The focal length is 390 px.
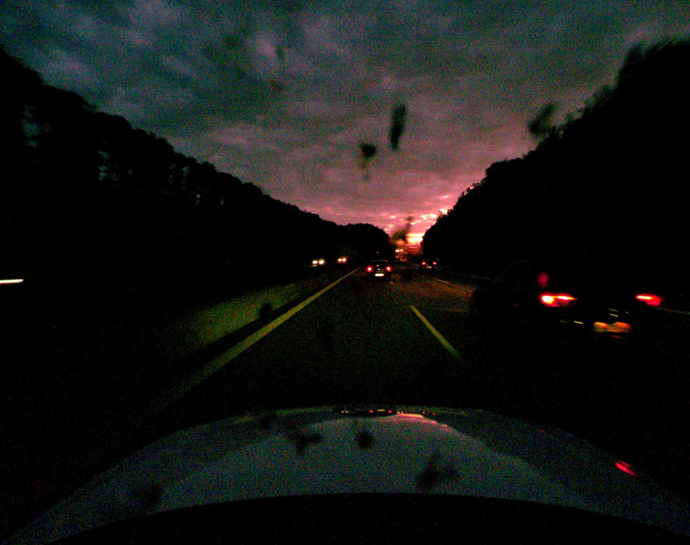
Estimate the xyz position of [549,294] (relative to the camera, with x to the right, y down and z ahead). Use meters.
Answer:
(2.83, 0.30, 5.28)

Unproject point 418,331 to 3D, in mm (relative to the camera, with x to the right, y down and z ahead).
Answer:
(1490, 1200, 7932)

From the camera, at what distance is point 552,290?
5.33m

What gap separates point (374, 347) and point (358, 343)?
51 centimetres

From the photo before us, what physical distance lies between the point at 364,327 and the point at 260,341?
7.73 feet

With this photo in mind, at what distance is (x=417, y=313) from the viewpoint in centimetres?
1069

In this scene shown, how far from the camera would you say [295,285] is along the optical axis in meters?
16.3

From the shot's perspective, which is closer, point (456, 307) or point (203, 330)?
point (203, 330)

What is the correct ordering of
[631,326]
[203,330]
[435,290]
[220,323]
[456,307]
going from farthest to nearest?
1. [435,290]
2. [456,307]
3. [220,323]
4. [203,330]
5. [631,326]

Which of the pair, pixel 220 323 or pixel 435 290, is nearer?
pixel 220 323

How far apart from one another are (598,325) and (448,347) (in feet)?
8.67

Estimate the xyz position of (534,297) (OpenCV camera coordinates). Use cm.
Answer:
(279, 37, 565)

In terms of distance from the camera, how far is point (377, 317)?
396 inches

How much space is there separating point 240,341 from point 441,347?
3646 millimetres

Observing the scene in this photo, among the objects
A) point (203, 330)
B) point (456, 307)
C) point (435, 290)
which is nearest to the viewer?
point (203, 330)

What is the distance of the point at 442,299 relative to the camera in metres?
14.3

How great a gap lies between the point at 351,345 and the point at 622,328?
401 centimetres

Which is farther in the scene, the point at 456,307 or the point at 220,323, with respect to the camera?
the point at 456,307

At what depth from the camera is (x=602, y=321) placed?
165 inches

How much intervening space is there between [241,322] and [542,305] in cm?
619

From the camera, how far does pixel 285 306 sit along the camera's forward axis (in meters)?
12.6

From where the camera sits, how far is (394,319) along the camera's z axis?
9.63 metres

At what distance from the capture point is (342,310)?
11.5m
